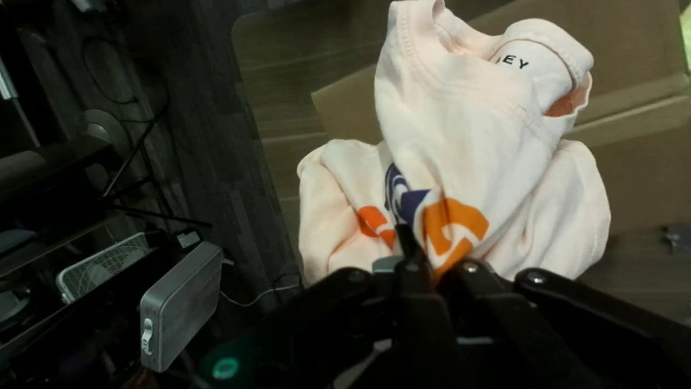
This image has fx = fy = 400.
Operator: By how much does the camera's distance to point column 631, row 301 exceed its distance to the peach towel seen at column 459, row 135?
Robot: 0.76 m
Operator: Which has the larger distance to the camera, point column 458, row 220 or point column 165, row 186?
Robot: point column 165, row 186
Operator: Tell me the distance from the viewpoint to point column 275, row 210.
Robot: 2.06 m
Operator: Would you say point column 234, row 174 or point column 140, row 252 is farther from the camera?
Robot: point column 140, row 252
Operator: How far is point column 140, row 252 to the peach towel seen at column 459, row 135?
Robot: 2.71 m
